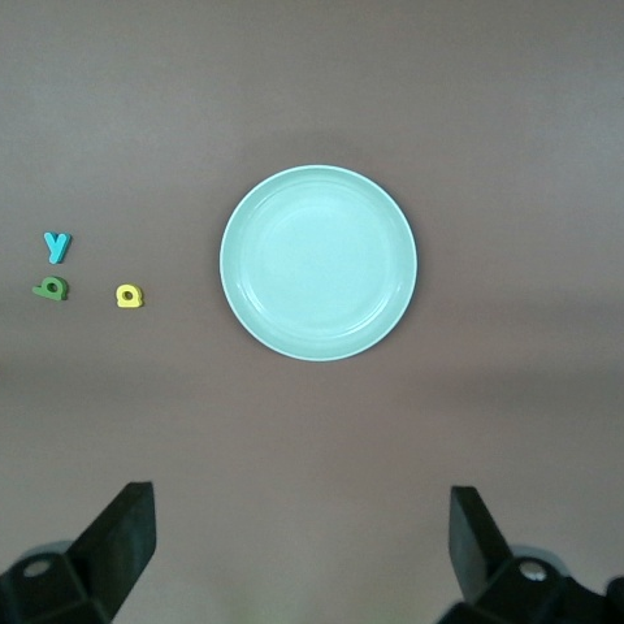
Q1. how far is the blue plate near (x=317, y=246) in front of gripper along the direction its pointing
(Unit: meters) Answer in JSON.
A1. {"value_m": 0.372}

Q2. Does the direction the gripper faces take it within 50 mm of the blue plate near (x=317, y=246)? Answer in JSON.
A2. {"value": false}

